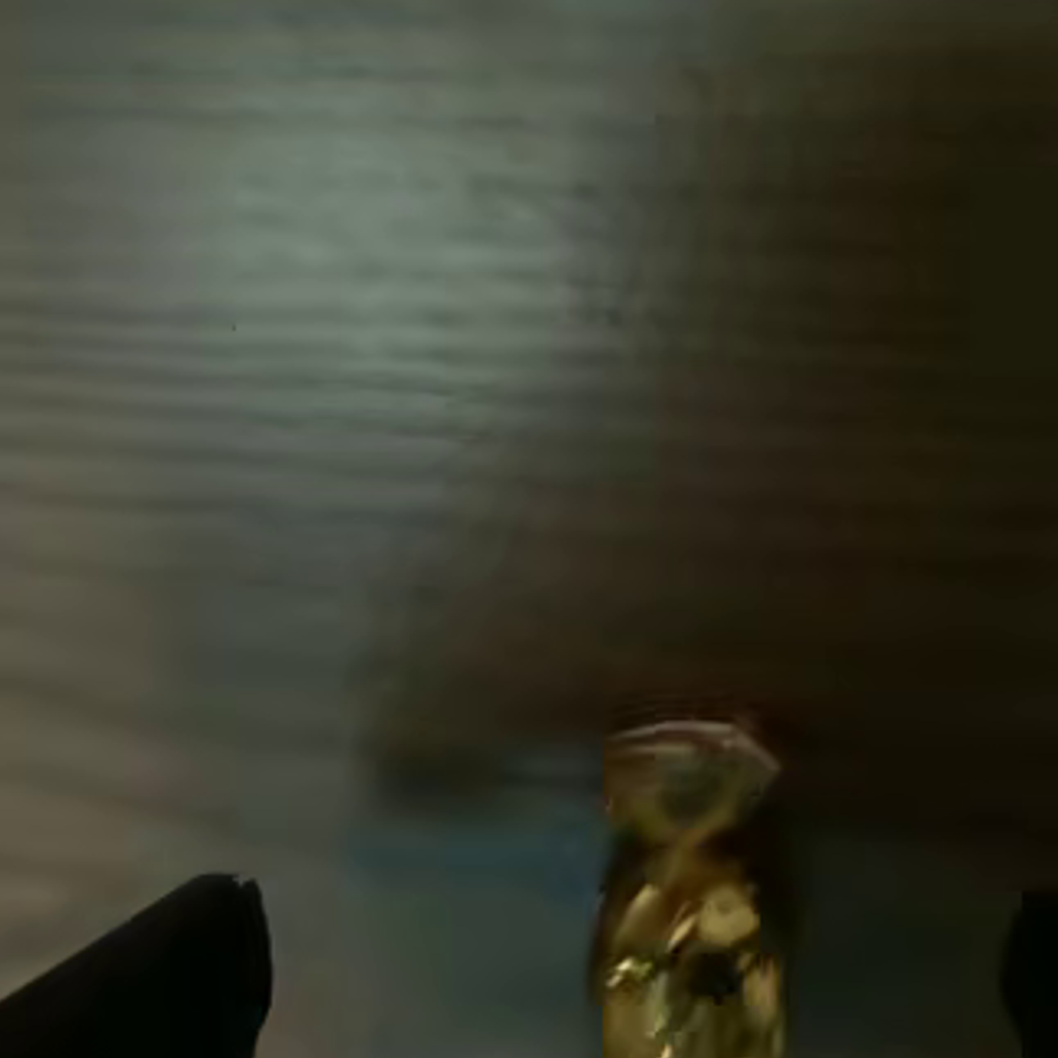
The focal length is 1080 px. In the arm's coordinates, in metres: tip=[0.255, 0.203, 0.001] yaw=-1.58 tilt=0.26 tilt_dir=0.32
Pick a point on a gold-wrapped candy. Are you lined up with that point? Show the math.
Gold-wrapped candy: at (689, 935)
Going straight down, the gripper lands at: (665, 814)
Error right in the picture ≈ 0.003 m
Error up in the picture ≈ -0.011 m
Picture right, in the arm's axes = (cos(yaw), sin(yaw)) = (cos(-1.58), sin(-1.58)) = (-0.009, -1.000)
Picture up, in the arm's axes = (-sin(yaw), cos(yaw)) = (1.000, -0.009)
Move = error right * picture right + error up * picture up = 0.003 * (-0.009, -1.000) + (-0.011) * (1.000, -0.009) = (-0.011, -0.003) m
Goal = tip + move = (0.255, 0.203) + (-0.011, -0.003) = (0.244, 0.200) m
Length of the move = sqrt((-0.011)^2 + (-0.003)^2) = 0.011 m
Lined up (within 0.02 m)? 0.011 < 0.02, so yes
